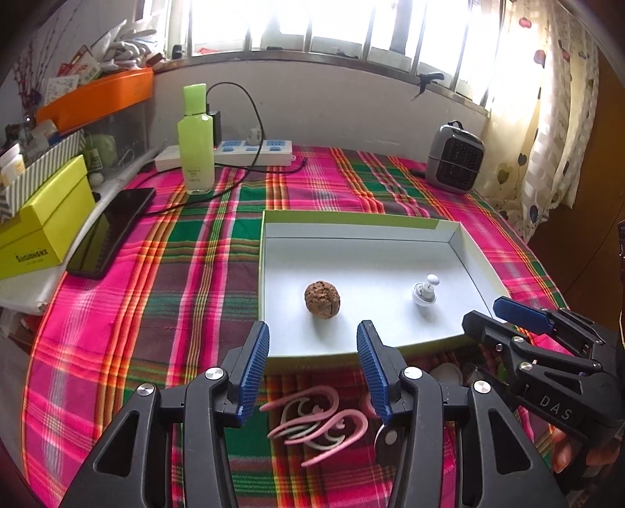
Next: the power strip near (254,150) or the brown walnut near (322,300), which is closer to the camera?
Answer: Going with the brown walnut.
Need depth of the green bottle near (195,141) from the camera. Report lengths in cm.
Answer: Around 24.9cm.
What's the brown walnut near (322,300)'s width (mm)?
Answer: I'd estimate 27mm.
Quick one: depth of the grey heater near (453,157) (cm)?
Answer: Estimated at 36.7cm.
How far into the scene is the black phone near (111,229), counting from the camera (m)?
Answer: Roughly 0.216m.
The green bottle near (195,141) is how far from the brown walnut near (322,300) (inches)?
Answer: approx 9.8in
